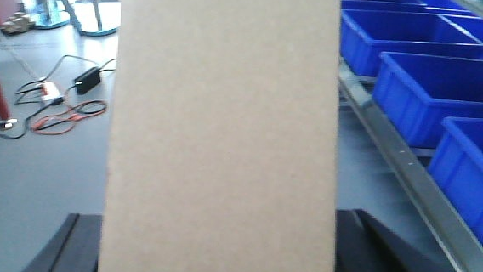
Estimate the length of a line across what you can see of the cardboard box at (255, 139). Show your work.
True size ≈ 4.4 cm
Opposite edges: (110, 136), (336, 141)
Size in pixels = √((336 − 110)² + (141 − 136)²) = 226 px
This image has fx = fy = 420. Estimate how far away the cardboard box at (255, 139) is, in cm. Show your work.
Depth = focal length × true size / size in pixels = 420 × 4.4 / 226 = 8.2 cm
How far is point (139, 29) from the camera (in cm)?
8.4
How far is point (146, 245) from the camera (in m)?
0.076
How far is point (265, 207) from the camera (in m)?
0.078
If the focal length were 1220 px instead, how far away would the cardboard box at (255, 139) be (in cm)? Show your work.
Depth = focal length × true size / size in pixels = 1220 × 4.4 / 226 = 23.8 cm
